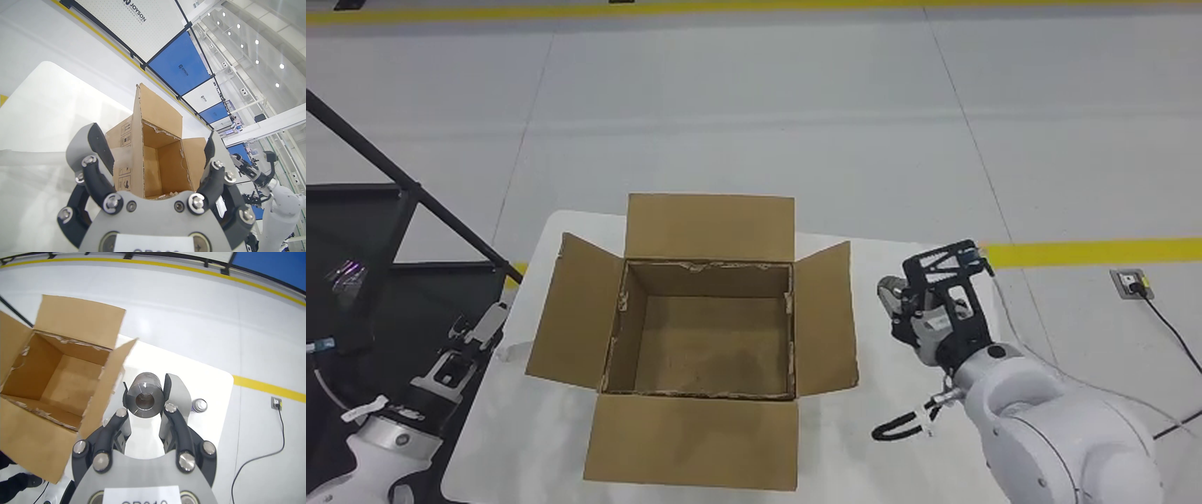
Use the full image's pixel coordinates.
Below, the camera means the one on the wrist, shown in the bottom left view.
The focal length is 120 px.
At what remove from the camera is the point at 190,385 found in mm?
451

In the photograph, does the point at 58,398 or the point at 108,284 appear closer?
the point at 58,398

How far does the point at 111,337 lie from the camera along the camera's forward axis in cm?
32.6

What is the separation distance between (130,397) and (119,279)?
2155mm

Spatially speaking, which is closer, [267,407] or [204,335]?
[267,407]

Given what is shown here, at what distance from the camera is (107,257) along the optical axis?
179.7 cm

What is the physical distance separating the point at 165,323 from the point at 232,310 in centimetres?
87.6

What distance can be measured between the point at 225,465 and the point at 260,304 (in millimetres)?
1929

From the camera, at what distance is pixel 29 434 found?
0.263 metres

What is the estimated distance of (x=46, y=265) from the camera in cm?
182.6

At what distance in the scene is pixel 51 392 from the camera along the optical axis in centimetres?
45.0

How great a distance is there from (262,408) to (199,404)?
106.0cm

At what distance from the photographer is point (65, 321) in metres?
0.344

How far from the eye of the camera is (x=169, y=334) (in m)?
1.280

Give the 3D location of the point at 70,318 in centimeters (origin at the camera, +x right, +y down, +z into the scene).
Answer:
(-24.0, -18.3, 34.2)

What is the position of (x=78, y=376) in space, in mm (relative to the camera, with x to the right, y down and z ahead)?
(-284, -2, 467)

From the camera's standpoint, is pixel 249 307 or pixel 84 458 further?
pixel 249 307
